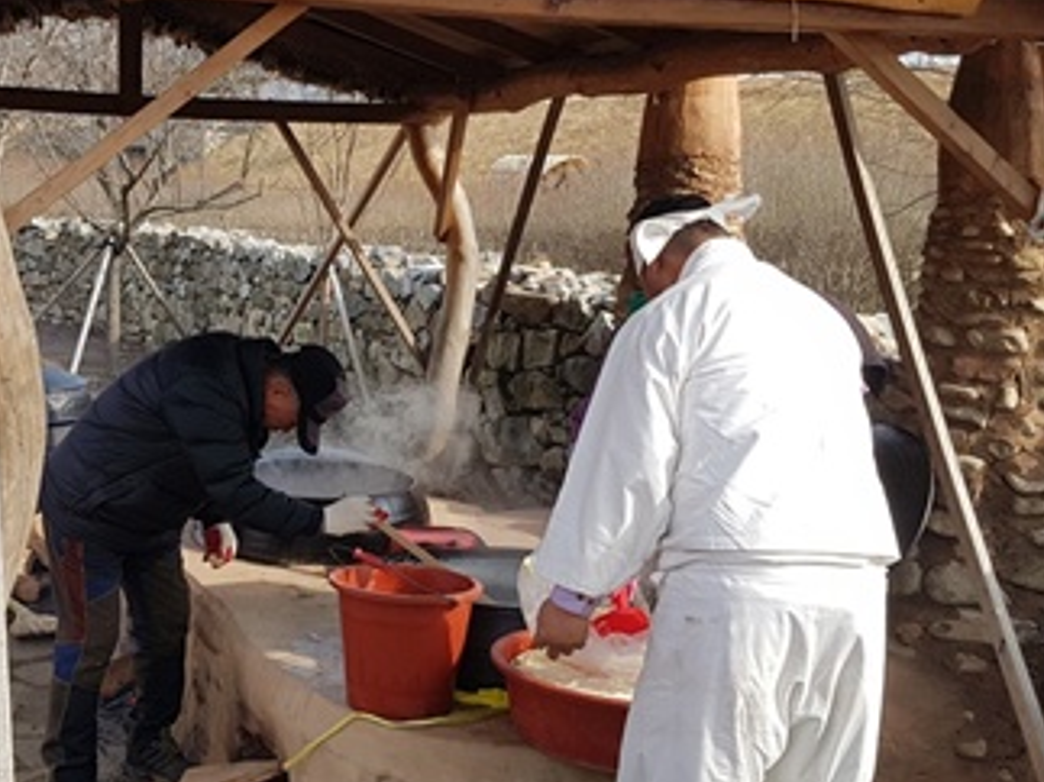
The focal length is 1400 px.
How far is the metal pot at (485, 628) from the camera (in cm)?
375.0
